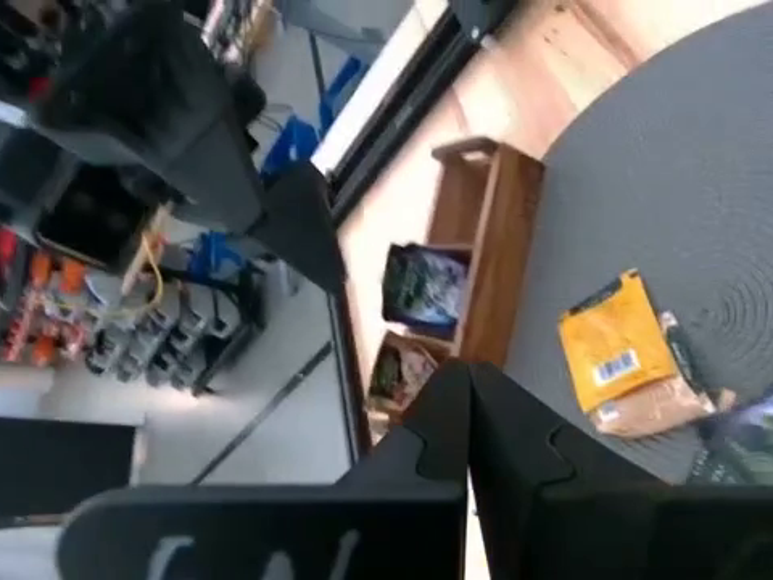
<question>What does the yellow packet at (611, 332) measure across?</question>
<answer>It's about 2.5 inches across.</answer>
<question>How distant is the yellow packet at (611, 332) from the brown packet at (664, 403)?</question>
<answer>About 2.2 inches.</answer>
